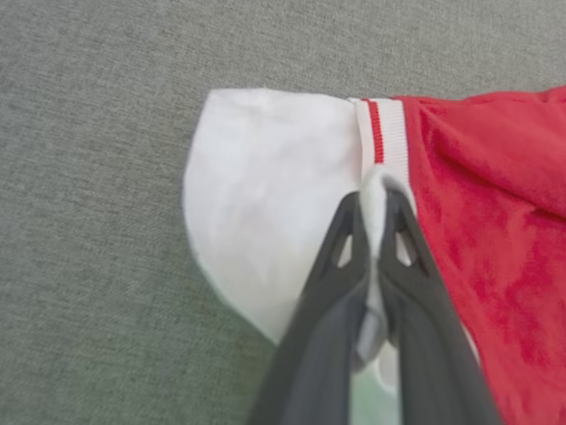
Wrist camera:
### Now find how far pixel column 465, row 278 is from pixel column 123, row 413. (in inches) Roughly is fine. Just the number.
4

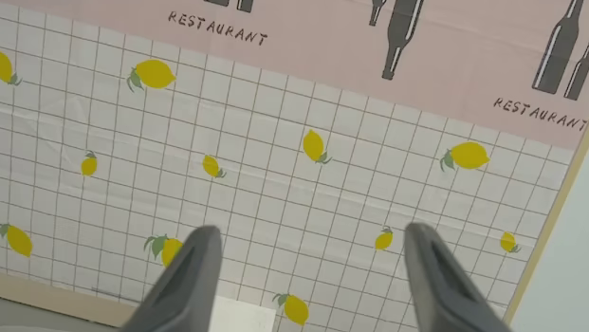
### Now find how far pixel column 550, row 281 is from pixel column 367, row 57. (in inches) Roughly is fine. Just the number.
29

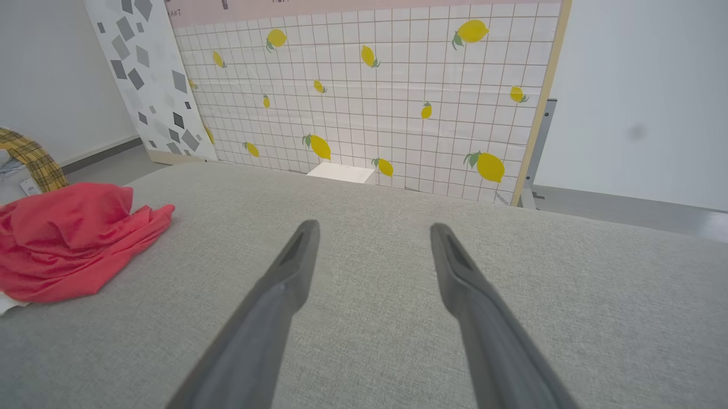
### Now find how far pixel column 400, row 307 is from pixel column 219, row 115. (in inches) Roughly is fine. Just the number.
48

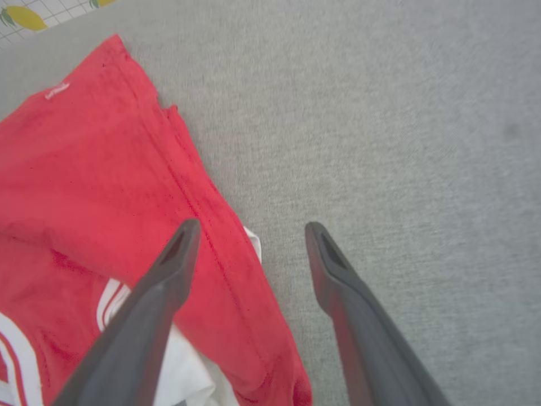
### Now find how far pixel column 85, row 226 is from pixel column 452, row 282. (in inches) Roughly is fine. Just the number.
8

